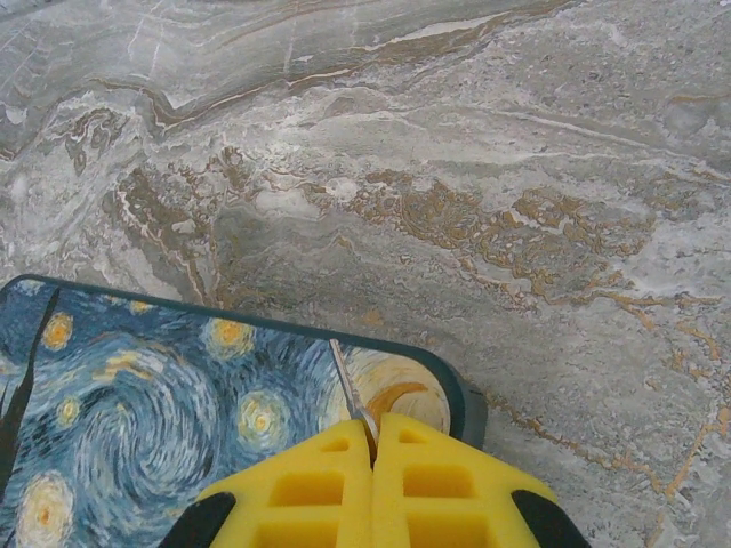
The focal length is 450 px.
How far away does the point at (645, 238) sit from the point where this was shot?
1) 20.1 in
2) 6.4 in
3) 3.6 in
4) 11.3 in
2
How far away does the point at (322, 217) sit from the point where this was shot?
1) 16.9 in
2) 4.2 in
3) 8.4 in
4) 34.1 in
3
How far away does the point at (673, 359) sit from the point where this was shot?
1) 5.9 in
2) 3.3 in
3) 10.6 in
1
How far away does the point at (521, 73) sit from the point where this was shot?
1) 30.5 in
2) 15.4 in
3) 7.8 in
3
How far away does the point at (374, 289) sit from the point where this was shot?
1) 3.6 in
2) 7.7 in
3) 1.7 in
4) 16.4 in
2
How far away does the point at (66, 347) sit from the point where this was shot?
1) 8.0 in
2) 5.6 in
2
